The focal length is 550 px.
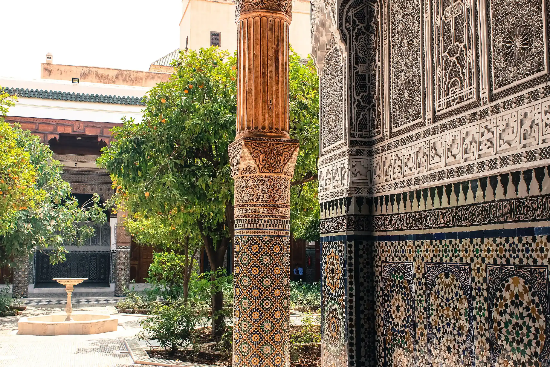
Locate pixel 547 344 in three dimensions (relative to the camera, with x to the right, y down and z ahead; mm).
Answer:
(790, 466, 1596)

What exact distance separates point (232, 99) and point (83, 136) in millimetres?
10734

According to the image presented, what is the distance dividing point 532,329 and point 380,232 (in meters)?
0.96

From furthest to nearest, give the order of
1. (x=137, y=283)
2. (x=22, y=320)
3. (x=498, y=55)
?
(x=137, y=283)
(x=22, y=320)
(x=498, y=55)

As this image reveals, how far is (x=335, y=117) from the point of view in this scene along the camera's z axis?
2.86 metres

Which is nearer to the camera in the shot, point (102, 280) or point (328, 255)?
point (328, 255)

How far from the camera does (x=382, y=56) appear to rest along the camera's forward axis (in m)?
2.64

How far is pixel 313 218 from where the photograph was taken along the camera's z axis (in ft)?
41.5

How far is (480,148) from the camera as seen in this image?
6.23ft

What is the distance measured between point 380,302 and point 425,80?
1.00 metres

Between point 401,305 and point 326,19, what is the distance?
4.94ft

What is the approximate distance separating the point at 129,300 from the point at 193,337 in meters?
6.33

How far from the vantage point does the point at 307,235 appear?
13.7m

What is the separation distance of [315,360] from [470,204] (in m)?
4.40

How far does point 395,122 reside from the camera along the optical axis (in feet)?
8.18

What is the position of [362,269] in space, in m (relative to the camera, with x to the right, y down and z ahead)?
(0.41, 0.40, 2.58)

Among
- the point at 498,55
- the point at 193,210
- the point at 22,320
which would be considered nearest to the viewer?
the point at 498,55

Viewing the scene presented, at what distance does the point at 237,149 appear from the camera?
3395 mm

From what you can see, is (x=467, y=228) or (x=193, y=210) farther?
(x=193, y=210)

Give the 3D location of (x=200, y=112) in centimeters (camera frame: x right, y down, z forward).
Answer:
(-85, -81, 625)

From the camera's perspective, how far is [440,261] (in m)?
2.10

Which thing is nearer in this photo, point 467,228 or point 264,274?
point 467,228

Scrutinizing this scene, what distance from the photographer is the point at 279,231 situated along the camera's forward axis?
3.35 m
